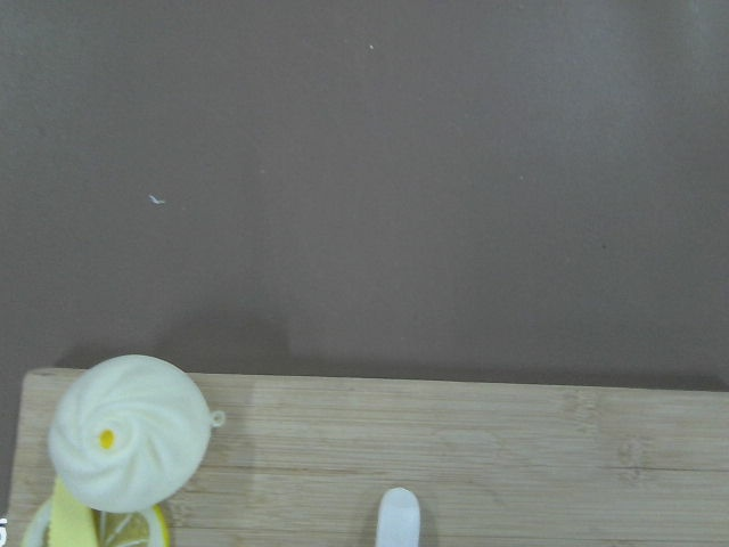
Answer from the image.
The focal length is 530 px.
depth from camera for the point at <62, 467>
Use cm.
19.2cm or so.

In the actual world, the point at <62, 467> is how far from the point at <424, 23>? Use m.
0.257m

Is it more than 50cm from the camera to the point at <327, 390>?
No

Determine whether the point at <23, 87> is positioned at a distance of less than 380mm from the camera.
Yes

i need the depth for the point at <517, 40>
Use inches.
Somewhere near 10.8in.

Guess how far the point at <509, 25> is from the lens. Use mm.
That's 274mm.

